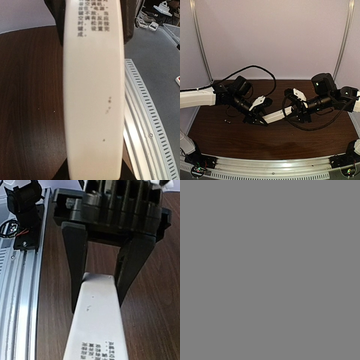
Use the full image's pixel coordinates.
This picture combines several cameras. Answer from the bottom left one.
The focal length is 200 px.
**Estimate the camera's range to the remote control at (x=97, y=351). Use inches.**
3.2

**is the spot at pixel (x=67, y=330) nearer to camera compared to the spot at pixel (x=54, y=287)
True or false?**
true

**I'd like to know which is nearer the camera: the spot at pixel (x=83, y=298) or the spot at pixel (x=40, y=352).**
spot at pixel (x=83, y=298)

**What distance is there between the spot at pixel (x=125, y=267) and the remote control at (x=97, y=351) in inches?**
3.5

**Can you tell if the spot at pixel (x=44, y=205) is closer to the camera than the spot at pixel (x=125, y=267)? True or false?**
false

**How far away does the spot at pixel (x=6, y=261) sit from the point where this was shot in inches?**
18.3

